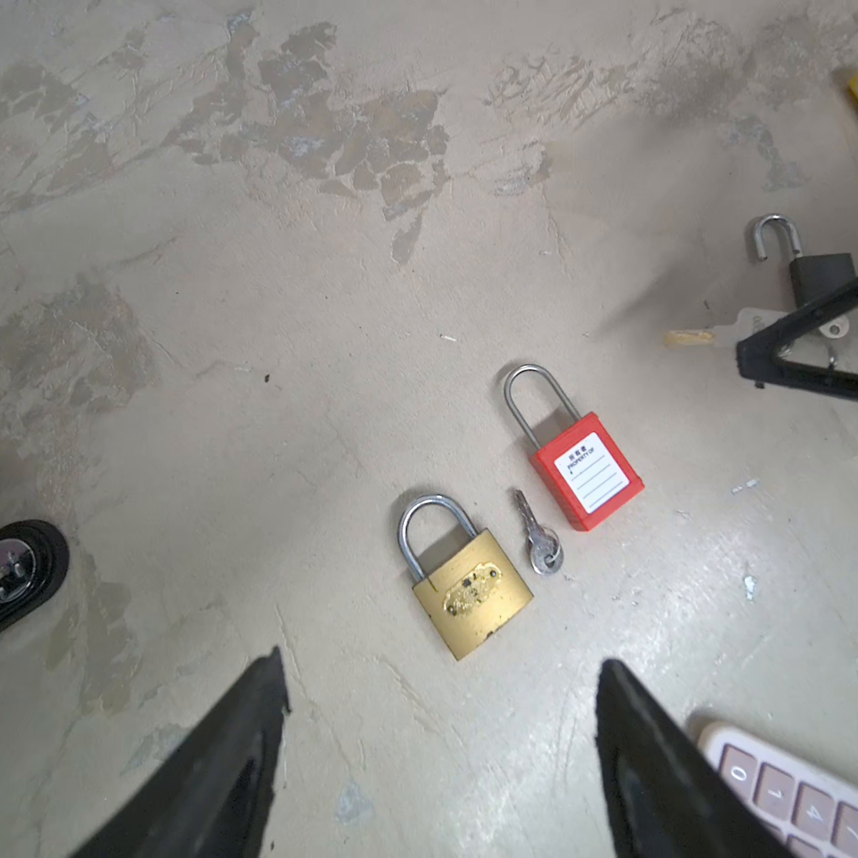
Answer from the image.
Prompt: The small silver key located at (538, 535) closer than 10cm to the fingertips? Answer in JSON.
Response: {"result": false}

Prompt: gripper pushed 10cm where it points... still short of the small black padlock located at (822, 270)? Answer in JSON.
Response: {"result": true}

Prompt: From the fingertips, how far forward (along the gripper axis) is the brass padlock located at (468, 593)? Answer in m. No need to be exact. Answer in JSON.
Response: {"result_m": 0.11}

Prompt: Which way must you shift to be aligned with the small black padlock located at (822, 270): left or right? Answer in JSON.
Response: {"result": "right"}

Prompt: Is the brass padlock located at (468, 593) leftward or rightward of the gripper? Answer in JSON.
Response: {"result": "right"}

